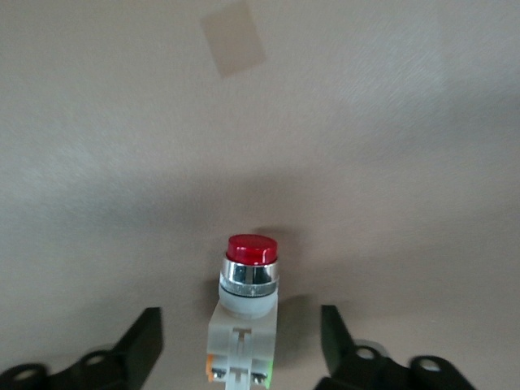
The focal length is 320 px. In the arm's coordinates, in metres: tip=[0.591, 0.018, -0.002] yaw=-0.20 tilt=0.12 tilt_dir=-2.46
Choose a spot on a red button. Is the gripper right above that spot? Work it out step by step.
Red button: at (246, 314)
Where the gripper would land: (242, 317)
Offset right in the picture ≈ 0.005 m
Offset up in the picture ≈ 0.014 m
Picture right, in the arm's axes = (cos(yaw), sin(yaw)) = (cos(-0.20), sin(-0.20)) = (0.980, -0.199)
Picture up, in the arm's axes = (-sin(yaw), cos(yaw)) = (0.199, 0.980)
Move = offset right × picture right + offset up × picture up = 0.005 × (0.980, -0.199) + 0.014 × (0.199, 0.980) = (0.008, 0.013) m
Target = tip + move = (0.591, 0.018) + (0.008, 0.013) = (0.599, 0.031) m
Length of the move = √(0.008² + 0.013²) = 0.015 m
Lined up (within 0.02 m)? 0.015 < 0.02, so yes
